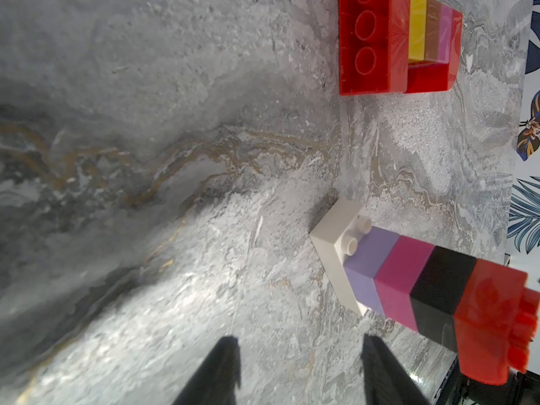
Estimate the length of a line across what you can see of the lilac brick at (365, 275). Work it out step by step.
Actual size ≈ 4.2 cm
Opposite edges: (360, 302), (376, 227)
Size in the image = sqrt((376 - 360)^2 + (302 - 227)^2) = 77 px
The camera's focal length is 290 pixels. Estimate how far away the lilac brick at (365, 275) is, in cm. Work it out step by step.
Distance = focal length * actual size / size in the image = 290 * 4.2 / 77 = 15.8 cm
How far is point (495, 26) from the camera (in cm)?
34.6
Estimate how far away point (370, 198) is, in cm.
20.4
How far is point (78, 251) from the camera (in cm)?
9.0
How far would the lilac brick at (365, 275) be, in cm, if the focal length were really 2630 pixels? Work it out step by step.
Distance = focal length * actual size / size in the image = 2630 * 4.2 / 77 = 143.5 cm
